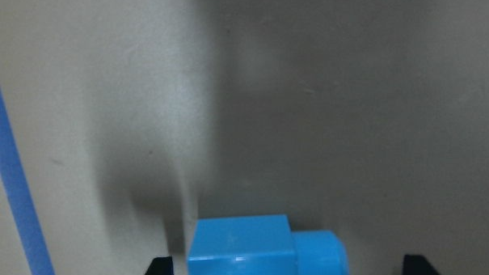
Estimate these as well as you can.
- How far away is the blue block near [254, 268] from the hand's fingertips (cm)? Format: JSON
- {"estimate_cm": 4}
